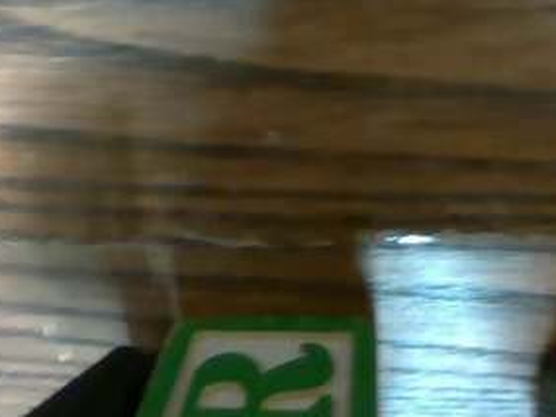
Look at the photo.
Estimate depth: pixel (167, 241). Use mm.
About 91 millimeters
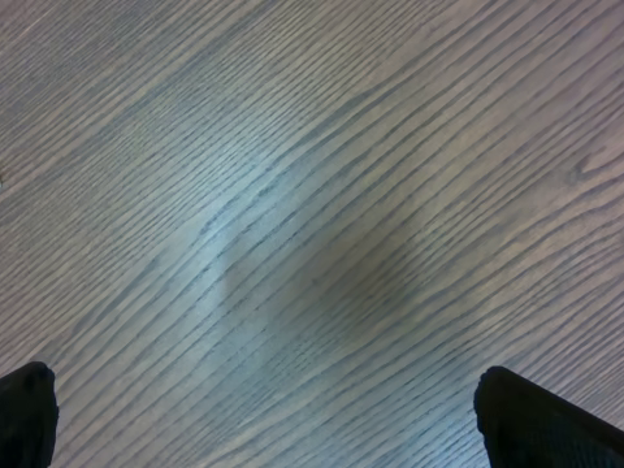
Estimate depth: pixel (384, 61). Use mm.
About 267 millimeters
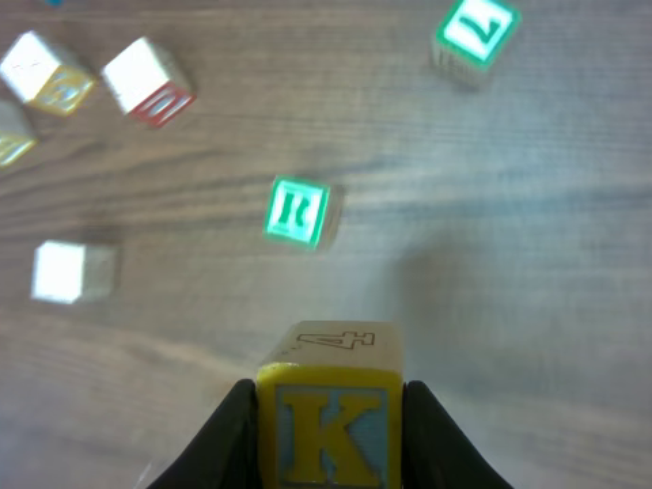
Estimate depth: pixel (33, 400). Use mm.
About 303 millimeters
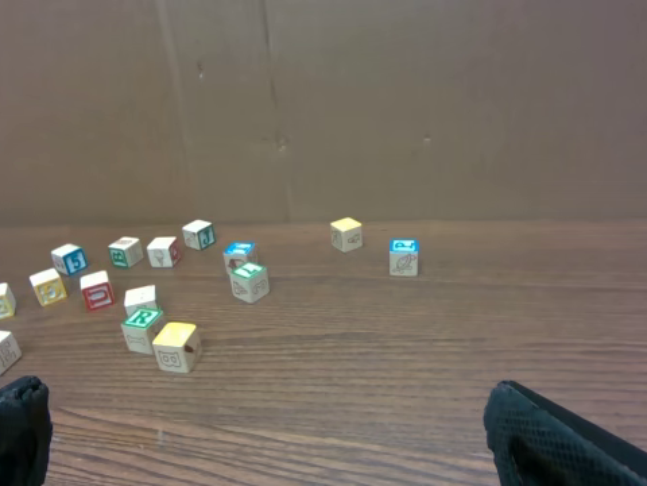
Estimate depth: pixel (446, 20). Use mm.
About 509 millimeters
